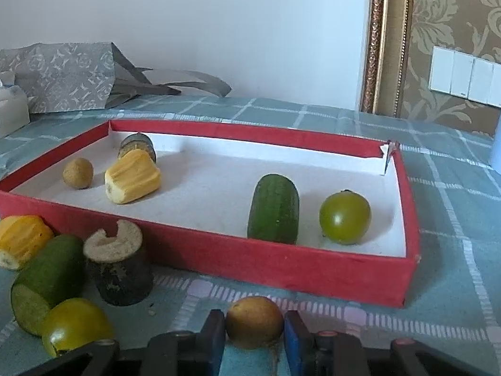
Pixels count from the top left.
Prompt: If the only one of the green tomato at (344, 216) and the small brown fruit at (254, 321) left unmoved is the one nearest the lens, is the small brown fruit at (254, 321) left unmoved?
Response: Yes.

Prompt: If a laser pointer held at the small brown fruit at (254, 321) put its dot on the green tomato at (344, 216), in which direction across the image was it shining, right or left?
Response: Right.

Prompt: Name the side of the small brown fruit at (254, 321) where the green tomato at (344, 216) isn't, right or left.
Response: Left.

